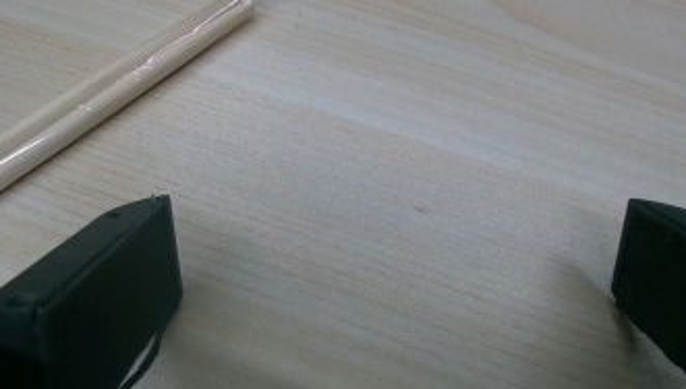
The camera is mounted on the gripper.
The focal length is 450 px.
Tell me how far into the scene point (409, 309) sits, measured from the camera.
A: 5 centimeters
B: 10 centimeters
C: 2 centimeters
B: 10 centimeters
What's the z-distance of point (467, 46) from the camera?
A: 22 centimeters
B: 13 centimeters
B: 13 centimeters
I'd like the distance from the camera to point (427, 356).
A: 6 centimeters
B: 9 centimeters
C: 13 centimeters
B: 9 centimeters
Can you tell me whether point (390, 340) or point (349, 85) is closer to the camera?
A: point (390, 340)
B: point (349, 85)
A: point (390, 340)
